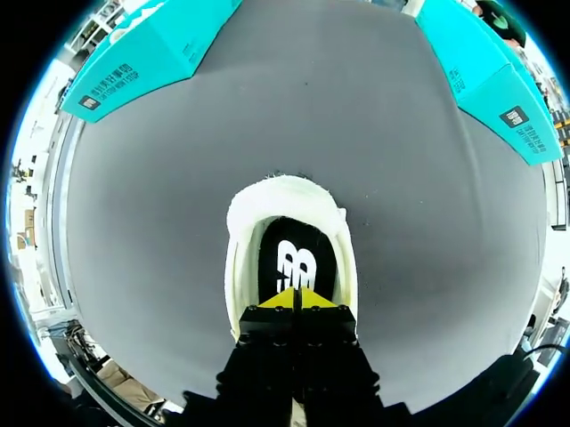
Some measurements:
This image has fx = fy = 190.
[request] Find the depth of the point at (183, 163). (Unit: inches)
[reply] Measured from the camera, the point at (183, 163) is 7.1 in away.
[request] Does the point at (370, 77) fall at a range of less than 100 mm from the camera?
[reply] No
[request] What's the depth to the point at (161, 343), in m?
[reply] From where the picture was taken, the point at (161, 343) is about 0.183 m away.
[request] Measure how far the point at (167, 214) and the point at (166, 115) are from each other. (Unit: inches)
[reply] In the real scene, the point at (167, 214) and the point at (166, 115) are separated by 5.6 in, point to point.
